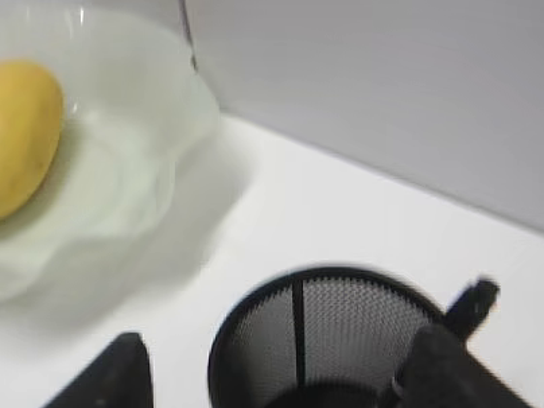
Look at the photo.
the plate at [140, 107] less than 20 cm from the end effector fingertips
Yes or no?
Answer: no
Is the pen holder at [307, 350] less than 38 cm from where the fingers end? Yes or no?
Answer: yes
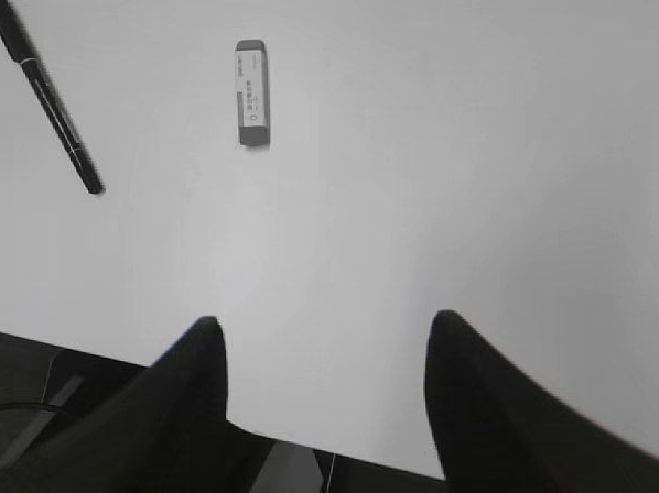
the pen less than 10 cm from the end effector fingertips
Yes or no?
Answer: no
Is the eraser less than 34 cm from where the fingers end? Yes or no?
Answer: yes
